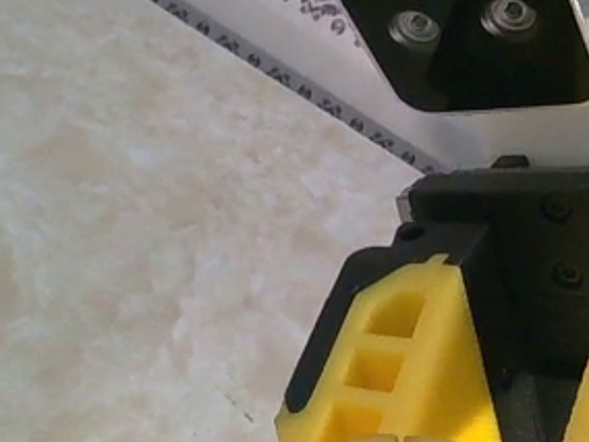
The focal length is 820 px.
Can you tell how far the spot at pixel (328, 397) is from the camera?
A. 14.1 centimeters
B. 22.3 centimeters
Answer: A
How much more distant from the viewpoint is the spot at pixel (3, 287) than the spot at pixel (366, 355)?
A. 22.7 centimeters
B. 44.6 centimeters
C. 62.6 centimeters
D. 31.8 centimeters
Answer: D
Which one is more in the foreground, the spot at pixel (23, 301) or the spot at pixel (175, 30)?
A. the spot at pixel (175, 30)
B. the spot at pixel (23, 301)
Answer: B
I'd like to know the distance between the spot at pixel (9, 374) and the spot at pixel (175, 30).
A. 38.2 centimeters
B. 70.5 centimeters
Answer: A
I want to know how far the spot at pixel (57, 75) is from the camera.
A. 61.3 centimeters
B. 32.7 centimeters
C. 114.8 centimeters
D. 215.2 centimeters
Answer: A
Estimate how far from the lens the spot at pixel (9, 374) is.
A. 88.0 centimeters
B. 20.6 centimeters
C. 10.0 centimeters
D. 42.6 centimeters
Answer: D
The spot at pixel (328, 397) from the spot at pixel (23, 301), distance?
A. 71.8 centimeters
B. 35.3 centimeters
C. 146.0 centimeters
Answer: B
